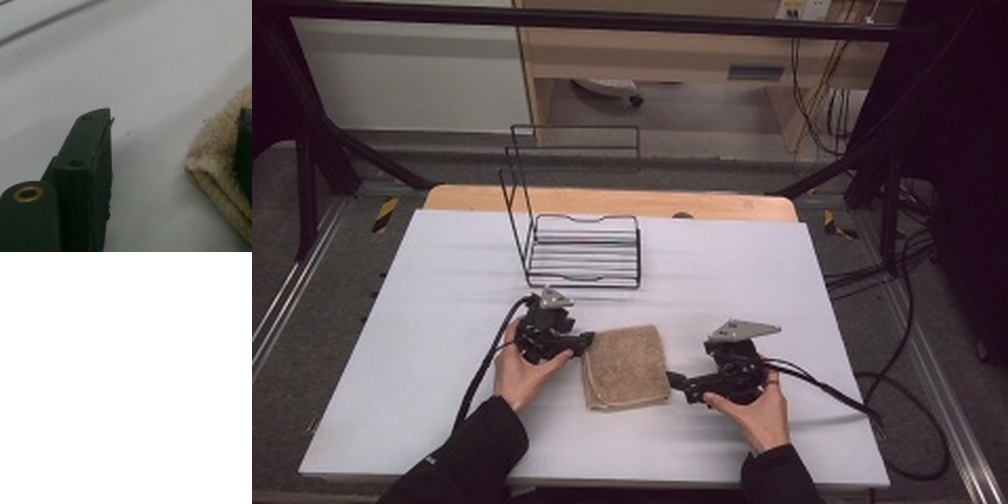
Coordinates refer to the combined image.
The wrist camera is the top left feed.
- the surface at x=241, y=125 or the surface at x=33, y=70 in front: the surface at x=241, y=125
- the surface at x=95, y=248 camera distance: 7.7 cm
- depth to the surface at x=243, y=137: 8.7 cm
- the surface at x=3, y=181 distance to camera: 11.4 cm
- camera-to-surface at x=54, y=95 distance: 12.9 cm
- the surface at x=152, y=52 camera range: 14.1 cm
